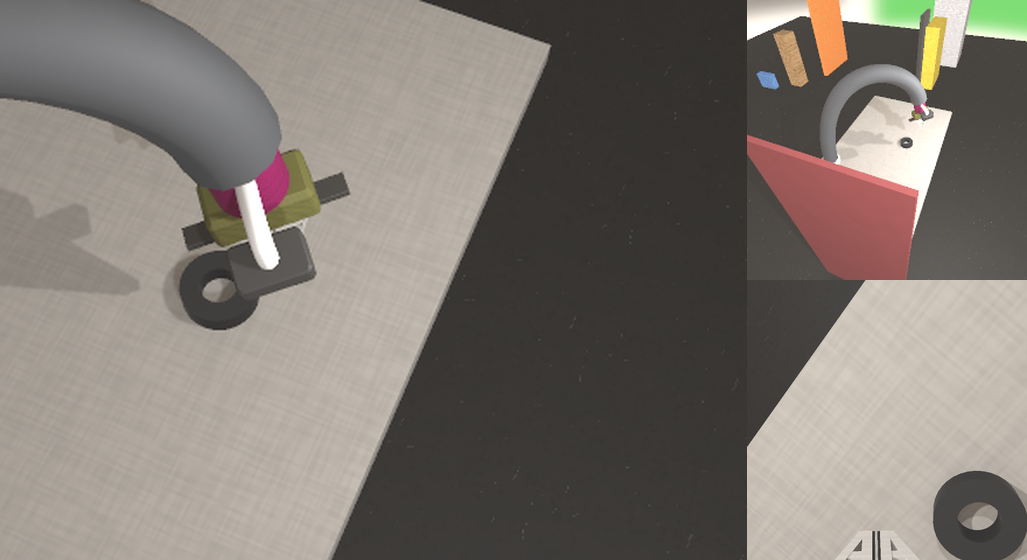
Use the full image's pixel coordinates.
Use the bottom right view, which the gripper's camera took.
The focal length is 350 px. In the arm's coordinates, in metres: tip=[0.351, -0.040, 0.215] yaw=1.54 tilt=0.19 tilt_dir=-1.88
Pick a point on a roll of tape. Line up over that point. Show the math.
Roll of tape: pixel (988, 538)
Going straight down, the gripper lands at: (909, 439)
Offset right in the image ≈ 0.060 m
Offset up in the image ≈ -0.071 m
Image right, in the arm's axes = (cos(yaw), sin(yaw)) = (cos(1.54), sin(1.54)) = (0.031, 1.000)
Image up, in the arm's axes = (-sin(yaw), cos(yaw)) = (-1.000, 0.031)
Move = offset right × image right + offset up × image up = 0.060 × (0.031, 1.000) + (-0.071) × (-1.000, 0.031) = (0.073, 0.058) m
Target = tip + move = (0.351, -0.040) + (0.073, 0.058) = (0.424, 0.018) m
Distance to move = √(0.073² + 0.058²) = 0.093 m
Lined up already (within 0.02 m)? 0.093 ≥ 0.02, so no
